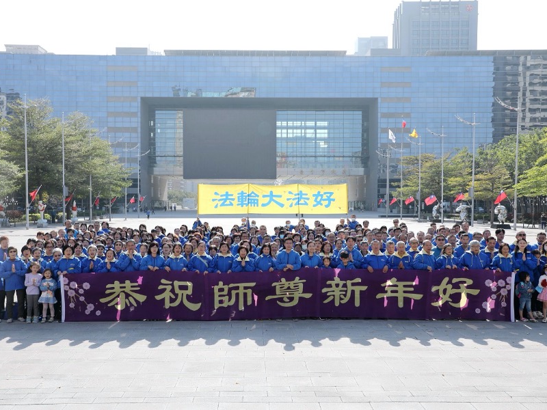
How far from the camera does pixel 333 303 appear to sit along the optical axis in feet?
32.7

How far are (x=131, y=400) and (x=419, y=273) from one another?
611 cm

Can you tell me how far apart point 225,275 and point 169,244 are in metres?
1.36

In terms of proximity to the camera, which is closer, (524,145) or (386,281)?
(386,281)

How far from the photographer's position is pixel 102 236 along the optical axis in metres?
13.7

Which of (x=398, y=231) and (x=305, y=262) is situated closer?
(x=305, y=262)

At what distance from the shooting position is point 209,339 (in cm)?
861

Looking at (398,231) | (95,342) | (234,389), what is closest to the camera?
(234,389)

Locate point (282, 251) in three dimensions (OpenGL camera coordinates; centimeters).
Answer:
(19, -98, -1031)

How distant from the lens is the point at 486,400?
19.7 ft

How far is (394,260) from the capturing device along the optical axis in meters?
10.2

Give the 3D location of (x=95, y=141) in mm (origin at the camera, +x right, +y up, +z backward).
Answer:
(-18104, 6426, -50346)

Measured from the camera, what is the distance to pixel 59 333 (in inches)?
353

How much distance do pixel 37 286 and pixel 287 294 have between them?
4886mm

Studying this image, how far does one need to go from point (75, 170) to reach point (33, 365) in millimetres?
39733

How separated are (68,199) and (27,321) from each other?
38.2 m

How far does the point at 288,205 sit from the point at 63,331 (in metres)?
8.53

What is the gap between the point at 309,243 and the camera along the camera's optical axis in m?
10.1

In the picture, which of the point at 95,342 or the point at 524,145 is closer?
the point at 95,342

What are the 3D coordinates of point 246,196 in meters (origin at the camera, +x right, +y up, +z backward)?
(-0.87, 0.27, -15.87)

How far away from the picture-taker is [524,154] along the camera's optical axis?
49233 millimetres

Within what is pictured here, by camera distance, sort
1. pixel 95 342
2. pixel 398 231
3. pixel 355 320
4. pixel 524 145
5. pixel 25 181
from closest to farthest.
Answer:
1. pixel 95 342
2. pixel 355 320
3. pixel 398 231
4. pixel 25 181
5. pixel 524 145

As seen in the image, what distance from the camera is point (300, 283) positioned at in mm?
9926
